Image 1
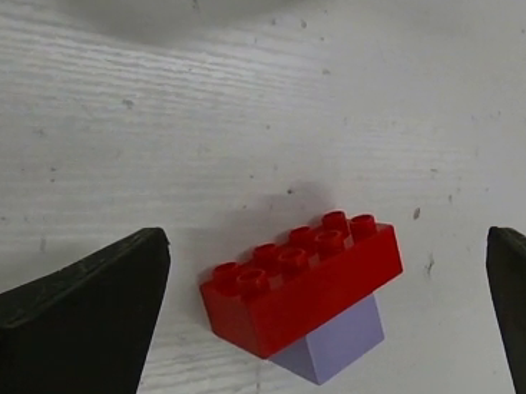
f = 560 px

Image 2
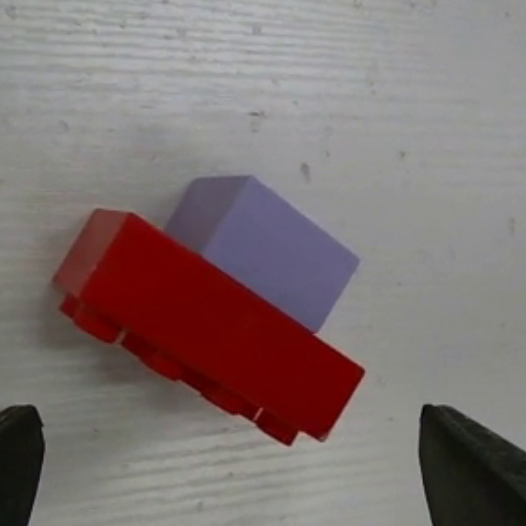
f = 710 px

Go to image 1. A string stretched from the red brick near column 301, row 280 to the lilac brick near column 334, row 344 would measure 27 millimetres.
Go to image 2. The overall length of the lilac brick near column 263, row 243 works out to 43 millimetres.
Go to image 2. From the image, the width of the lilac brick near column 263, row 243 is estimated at 19 millimetres.
